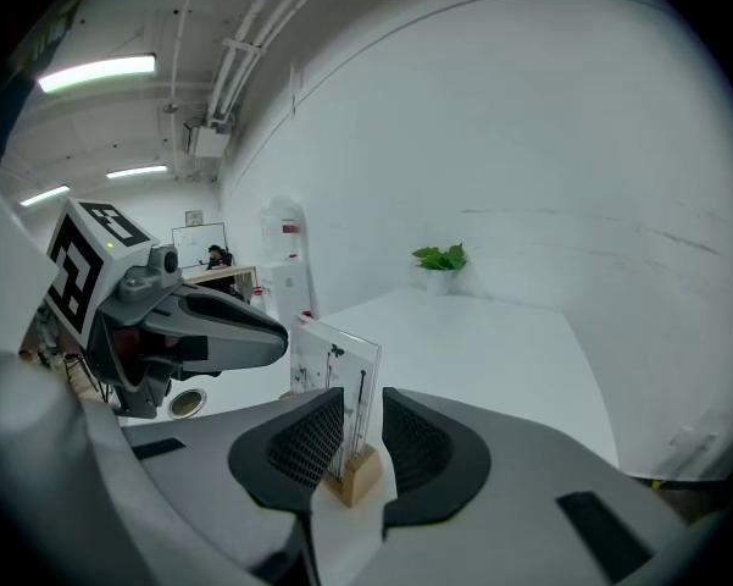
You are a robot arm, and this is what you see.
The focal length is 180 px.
**Question:** Which of pixel (x=448, y=269) and pixel (x=518, y=369) is the camera farther from?
1) pixel (x=518, y=369)
2) pixel (x=448, y=269)
**Answer:** 2

**Question:** Say whether pixel (x=350, y=280) sits closer to the lens than pixel (x=244, y=222) does.
1) Yes
2) No
**Answer:** 1

**Question:** Give the 3D distance separating pixel (x=320, y=150) and pixel (x=244, y=222).
1) 39.3 inches
2) 9.1 inches
3) 81.8 inches
4) 18.9 inches
**Answer:** 3

